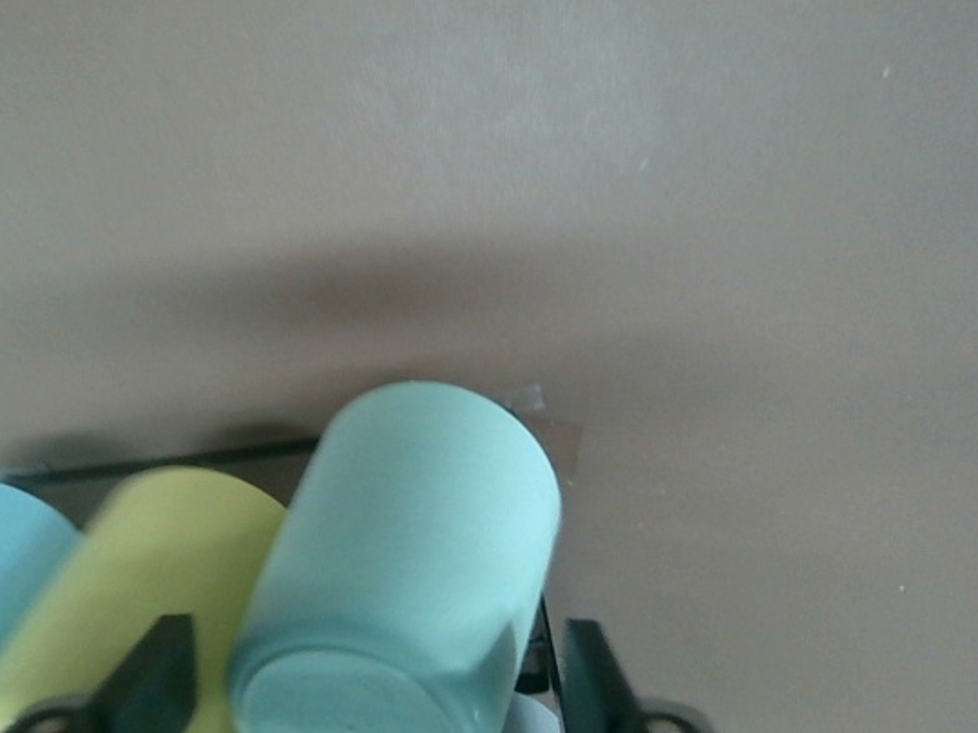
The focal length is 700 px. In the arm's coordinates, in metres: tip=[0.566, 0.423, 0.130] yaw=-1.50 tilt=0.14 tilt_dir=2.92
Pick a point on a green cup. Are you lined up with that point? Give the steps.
Green cup: at (392, 621)
Where the gripper would land: (385, 641)
Offset right in the image ~ 0.004 m
Offset up in the image ~ 0.017 m
Image right, in the arm's axes = (cos(yaw), sin(yaw)) = (cos(-1.50), sin(-1.50)) = (0.071, -0.997)
Image up, in the arm's axes = (-sin(yaw), cos(yaw)) = (0.997, 0.071)
Move = offset right * image right + offset up * image up = 0.004 * (0.071, -0.997) + 0.017 * (0.997, 0.071) = (0.017, -0.003) m
Goal = tip + move = (0.566, 0.423) + (0.017, -0.003) = (0.583, 0.420) m
Length of the move = sqrt(0.017**2 + (-0.003)**2) = 0.017 m
Lined up (within 0.02 m)? 0.017 < 0.02, so yes
